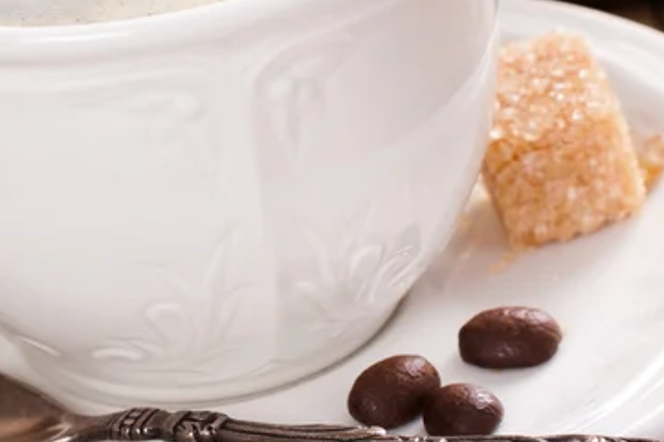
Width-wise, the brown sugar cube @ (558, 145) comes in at 0.018 meters.
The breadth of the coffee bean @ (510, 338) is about 0.007 meters.
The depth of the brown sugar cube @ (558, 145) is 0.334 meters.
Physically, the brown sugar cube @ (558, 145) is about 0.025 meters in length.
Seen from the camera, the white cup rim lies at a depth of 0.281 meters.
